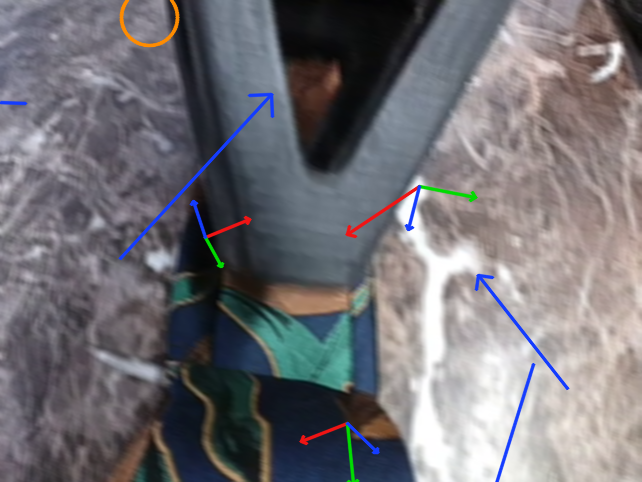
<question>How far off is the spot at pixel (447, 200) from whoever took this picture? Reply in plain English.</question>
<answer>It's about 15.0cm away.</answer>
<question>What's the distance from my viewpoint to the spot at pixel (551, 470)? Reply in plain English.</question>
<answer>10.5cm.</answer>
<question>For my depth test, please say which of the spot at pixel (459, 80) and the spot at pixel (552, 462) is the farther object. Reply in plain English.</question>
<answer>The spot at pixel (552, 462), by depth.</answer>
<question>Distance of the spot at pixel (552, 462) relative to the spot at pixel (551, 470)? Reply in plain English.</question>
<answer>About 0.2cm.</answer>
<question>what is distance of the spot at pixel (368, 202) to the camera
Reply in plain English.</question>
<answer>Its depth is about 6.4cm.</answer>
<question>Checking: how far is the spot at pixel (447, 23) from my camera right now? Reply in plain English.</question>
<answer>Maybe 6.1cm.</answer>
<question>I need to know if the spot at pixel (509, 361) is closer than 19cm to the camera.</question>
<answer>Yes</answer>
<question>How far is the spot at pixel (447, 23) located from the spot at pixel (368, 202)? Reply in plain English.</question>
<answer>Looks like 2.7cm.</answer>
